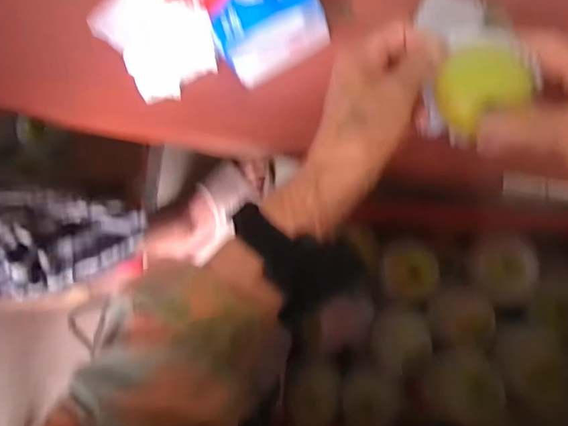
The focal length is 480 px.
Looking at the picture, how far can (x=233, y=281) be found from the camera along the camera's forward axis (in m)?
0.278

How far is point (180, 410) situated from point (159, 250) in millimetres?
567

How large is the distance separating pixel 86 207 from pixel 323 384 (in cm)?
34.8

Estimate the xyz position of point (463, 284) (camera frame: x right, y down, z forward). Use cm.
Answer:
(21.1, 8.1, 55.4)

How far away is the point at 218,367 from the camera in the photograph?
28.0cm

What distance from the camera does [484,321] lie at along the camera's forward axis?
54.5cm

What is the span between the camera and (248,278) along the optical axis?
0.278 metres

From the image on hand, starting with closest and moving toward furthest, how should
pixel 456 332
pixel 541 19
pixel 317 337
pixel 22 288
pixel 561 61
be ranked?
pixel 561 61 → pixel 541 19 → pixel 22 288 → pixel 456 332 → pixel 317 337

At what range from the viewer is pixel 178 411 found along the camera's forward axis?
0.277 meters

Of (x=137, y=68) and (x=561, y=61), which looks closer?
(x=561, y=61)

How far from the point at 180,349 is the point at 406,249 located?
14.21 inches

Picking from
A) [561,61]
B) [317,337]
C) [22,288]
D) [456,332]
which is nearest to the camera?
[561,61]

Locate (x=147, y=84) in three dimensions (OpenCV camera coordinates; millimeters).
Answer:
(-118, -116, 424)

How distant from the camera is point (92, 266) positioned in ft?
1.819

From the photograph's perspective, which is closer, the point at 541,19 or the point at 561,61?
the point at 561,61

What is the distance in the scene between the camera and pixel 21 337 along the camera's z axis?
851 mm

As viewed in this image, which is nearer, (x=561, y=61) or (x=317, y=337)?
(x=561, y=61)

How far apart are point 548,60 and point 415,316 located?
1.260 feet

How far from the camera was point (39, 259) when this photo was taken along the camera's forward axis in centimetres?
46.8

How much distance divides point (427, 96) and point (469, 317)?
13.03 inches

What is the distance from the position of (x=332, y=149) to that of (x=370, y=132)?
0.080 feet

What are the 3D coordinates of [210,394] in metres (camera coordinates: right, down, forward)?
(-0.037, 0.094, 0.283)

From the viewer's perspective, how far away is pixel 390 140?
0.272 metres
